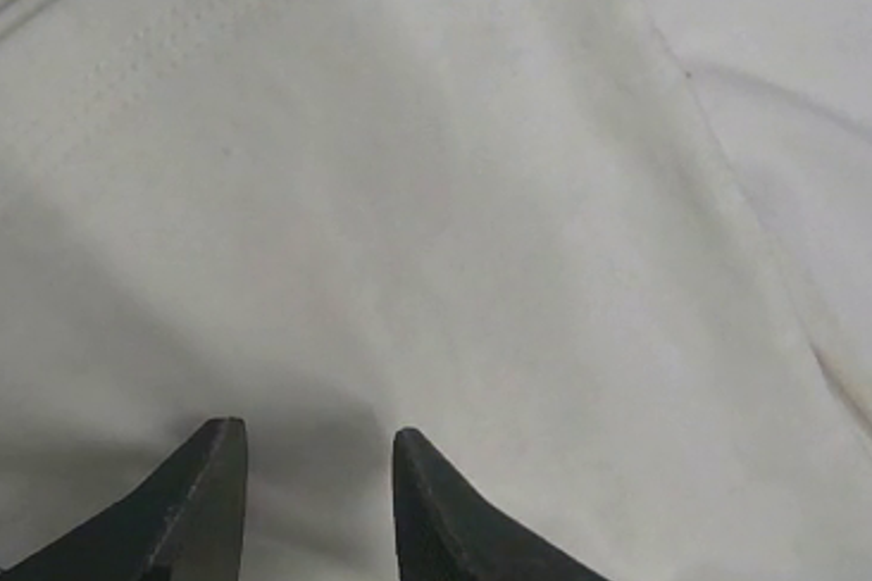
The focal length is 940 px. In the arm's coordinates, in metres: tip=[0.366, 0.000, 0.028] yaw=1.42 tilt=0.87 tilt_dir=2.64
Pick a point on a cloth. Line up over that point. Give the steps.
Cloth: pixel (580, 117)
Spot straight below the gripper: (294, 439)
Gap right in the image ≈ 0.053 m
Gap up in the image ≈ 0.056 m
Image right, in the arm's axes = (cos(yaw), sin(yaw)) = (cos(1.42), sin(1.42)) = (0.150, 0.989)
Image up, in the arm's axes = (-sin(yaw), cos(yaw)) = (-0.989, 0.150)
Move = gap right × image right + gap up × image up = 0.053 × (0.150, 0.989) + 0.056 × (-0.989, 0.150) = (-0.047, 0.061) m
New position = tip + move = (0.366, 0.000) + (-0.047, 0.061) = (0.319, 0.061) m
Distance to move = √((-0.047)² + 0.061²) = 0.077 m
Already lined up (within 0.02 m)? 0.077 ≥ 0.02, so no
